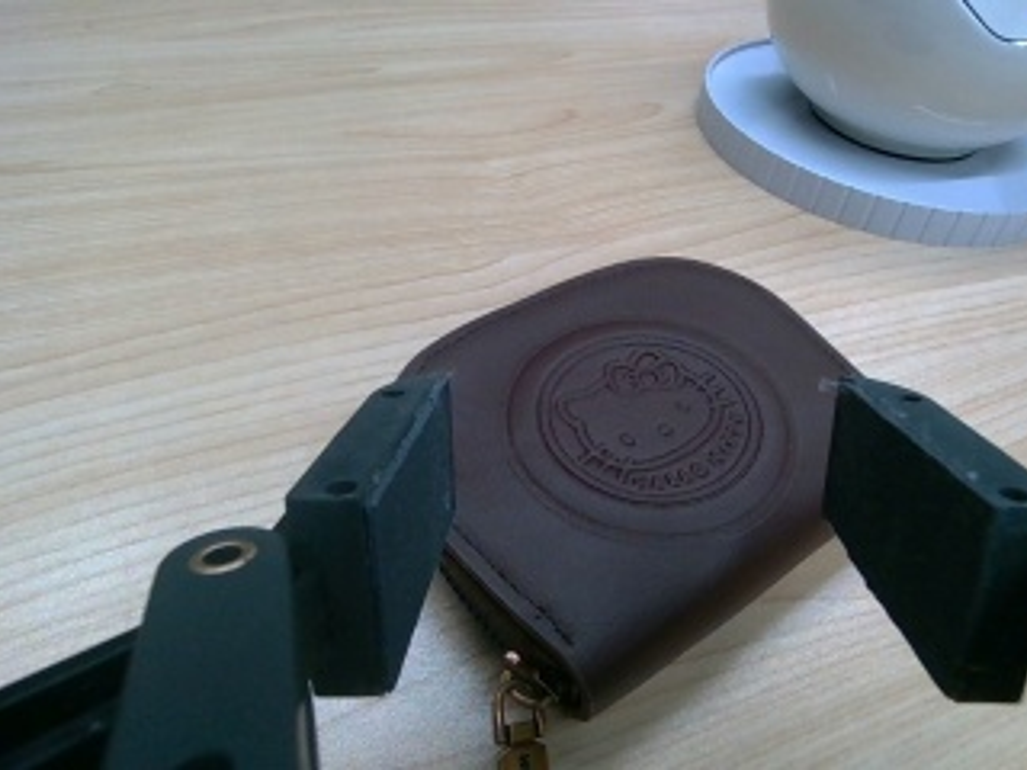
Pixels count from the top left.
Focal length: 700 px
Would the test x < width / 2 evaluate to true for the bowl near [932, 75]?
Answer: No
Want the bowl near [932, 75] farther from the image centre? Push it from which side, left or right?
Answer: Left
